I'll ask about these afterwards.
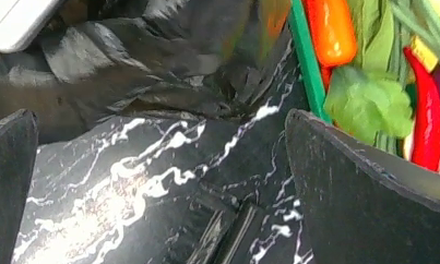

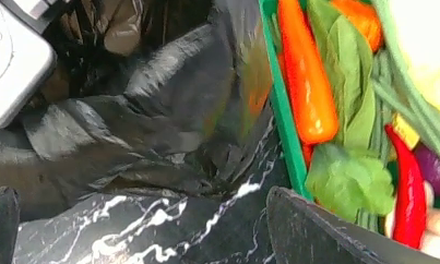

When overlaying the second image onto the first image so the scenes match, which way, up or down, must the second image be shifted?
up
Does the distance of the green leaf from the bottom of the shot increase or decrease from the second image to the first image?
increase
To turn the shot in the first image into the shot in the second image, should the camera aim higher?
yes
